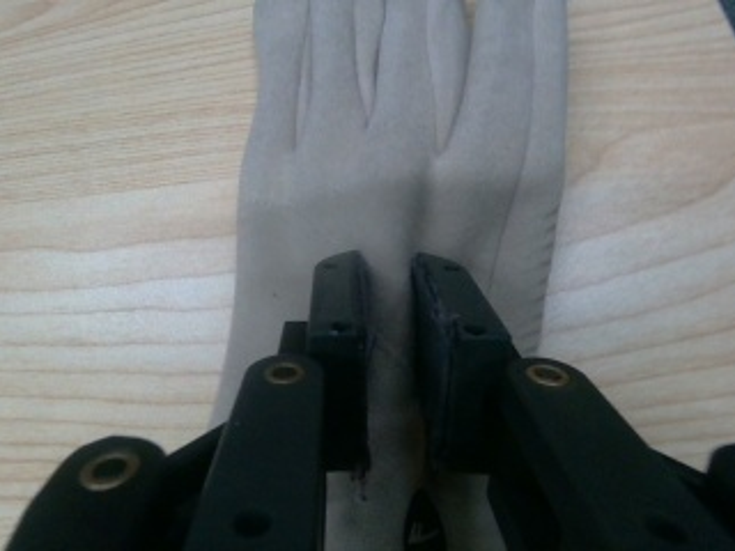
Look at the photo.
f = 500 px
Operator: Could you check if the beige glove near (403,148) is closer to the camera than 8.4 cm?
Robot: No
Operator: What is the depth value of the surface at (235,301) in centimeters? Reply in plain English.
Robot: That's 11.5 cm.
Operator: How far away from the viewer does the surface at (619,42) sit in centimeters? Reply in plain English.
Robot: About 14.8 cm from the camera.
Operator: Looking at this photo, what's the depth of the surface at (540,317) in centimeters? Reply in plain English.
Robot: 10.9 cm, roughly.
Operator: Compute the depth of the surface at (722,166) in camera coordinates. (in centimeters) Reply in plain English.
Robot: 12.8 cm or so.
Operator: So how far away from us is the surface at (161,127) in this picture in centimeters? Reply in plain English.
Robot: About 15.5 cm.
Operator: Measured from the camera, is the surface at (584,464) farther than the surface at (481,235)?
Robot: No
